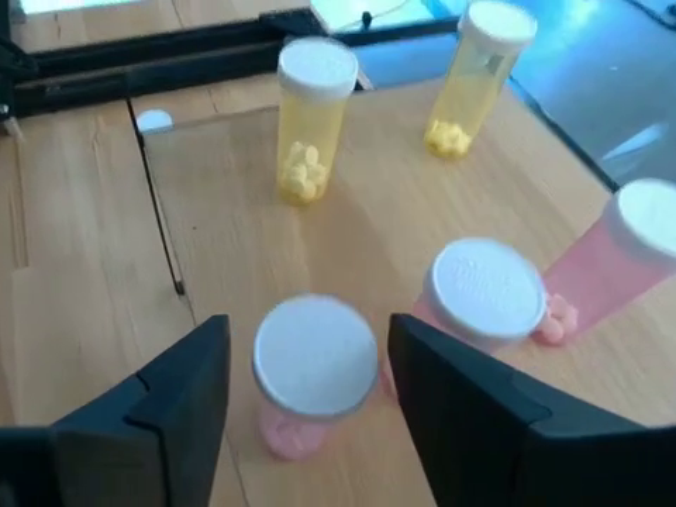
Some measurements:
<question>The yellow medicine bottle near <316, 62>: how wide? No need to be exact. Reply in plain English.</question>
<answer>Best guess: 2 cm.</answer>
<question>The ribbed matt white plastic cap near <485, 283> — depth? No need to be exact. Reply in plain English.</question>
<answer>Close to 11 cm.</answer>
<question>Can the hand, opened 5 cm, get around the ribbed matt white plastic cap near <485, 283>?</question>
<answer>yes</answer>
